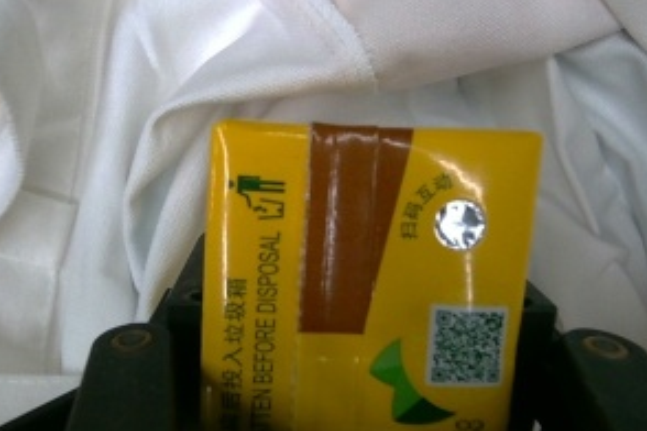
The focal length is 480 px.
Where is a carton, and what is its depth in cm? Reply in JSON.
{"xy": [364, 300], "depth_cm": 6.9}
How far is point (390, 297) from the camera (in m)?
0.069
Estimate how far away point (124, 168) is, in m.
0.142
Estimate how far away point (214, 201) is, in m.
0.068
